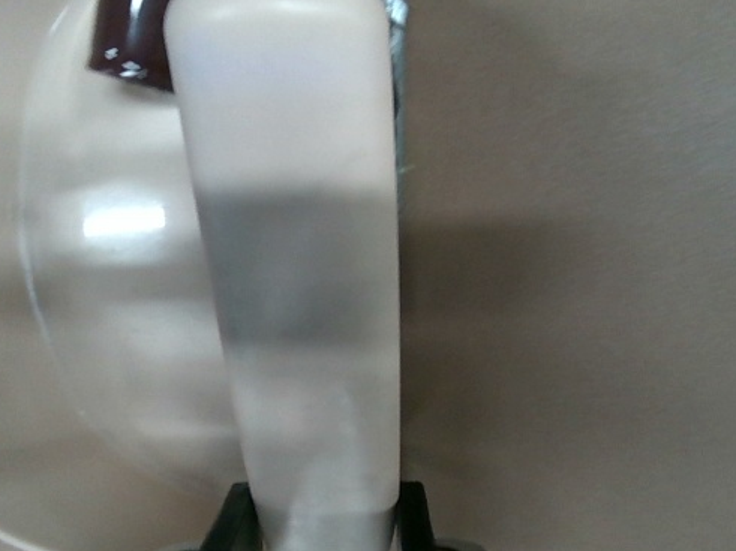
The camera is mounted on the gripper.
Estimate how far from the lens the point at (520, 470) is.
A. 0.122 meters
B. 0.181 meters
B. 0.181 meters
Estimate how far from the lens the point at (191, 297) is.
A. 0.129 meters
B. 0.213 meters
B. 0.213 meters
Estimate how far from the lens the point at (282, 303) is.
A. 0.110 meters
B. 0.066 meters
A. 0.110 meters
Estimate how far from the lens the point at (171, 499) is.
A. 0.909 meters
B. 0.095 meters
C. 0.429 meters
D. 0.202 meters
D. 0.202 meters
